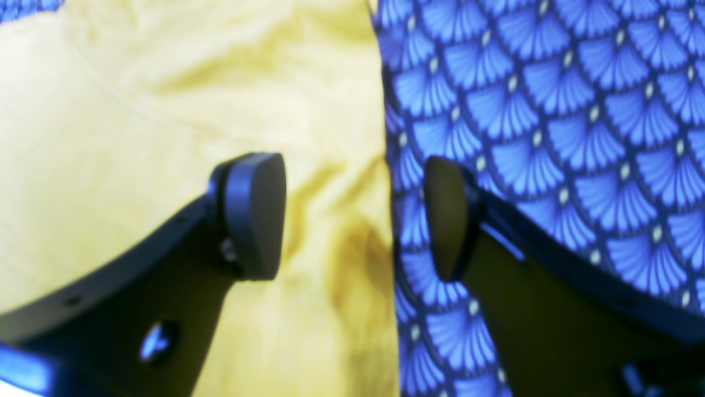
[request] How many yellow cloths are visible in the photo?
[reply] There is one yellow cloth visible.
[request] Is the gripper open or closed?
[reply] The gripper is open.
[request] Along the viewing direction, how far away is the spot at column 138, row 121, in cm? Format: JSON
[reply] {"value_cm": 16.3}
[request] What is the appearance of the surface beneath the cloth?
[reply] Blue with a scale-like or fan-shaped pattern
